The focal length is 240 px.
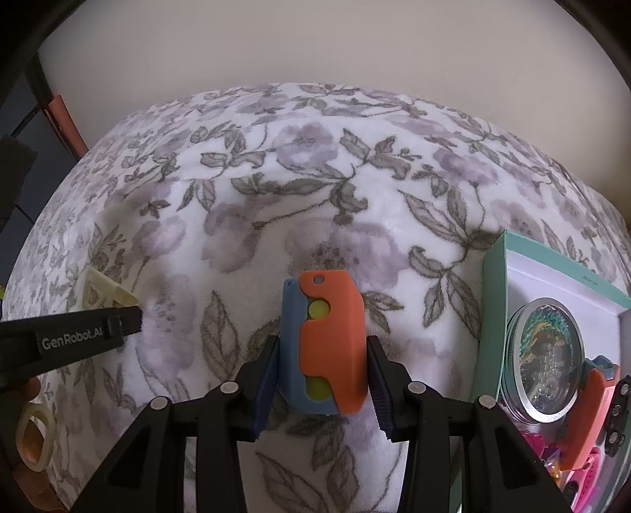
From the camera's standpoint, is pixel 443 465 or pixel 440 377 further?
pixel 440 377

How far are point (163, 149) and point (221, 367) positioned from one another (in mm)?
306

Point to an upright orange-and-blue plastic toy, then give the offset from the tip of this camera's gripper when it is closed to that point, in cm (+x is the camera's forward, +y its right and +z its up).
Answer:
(327,347), offset (-2.5, 0.2, 0.6)

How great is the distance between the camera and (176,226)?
0.177 m

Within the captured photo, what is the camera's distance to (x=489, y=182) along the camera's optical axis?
0.569 feet

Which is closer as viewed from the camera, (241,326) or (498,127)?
(241,326)

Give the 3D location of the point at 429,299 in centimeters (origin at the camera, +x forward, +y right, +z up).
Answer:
(13.4, 6.5, -1.2)

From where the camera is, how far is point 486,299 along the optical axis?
0.406ft

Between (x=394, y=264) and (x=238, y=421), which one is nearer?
(x=238, y=421)

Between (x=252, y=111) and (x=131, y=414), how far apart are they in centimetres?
35.6

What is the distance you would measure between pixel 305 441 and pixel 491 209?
0.703 feet

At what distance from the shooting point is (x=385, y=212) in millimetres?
163

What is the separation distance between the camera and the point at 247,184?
7.37 inches

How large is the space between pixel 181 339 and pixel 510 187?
12.00 inches

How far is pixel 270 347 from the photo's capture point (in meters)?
0.106

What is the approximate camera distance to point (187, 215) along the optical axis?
0.180 metres

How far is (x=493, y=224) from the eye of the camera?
6.01 inches

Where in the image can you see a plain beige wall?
[316,43]

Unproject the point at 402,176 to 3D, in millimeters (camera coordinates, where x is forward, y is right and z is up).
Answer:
(178, 68, 83)
